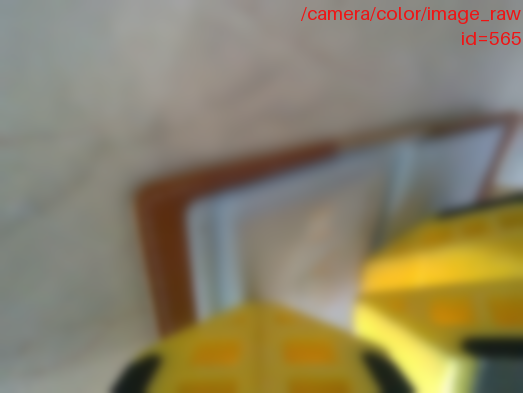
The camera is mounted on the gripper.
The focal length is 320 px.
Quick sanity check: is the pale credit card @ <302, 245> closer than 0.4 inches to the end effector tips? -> No.
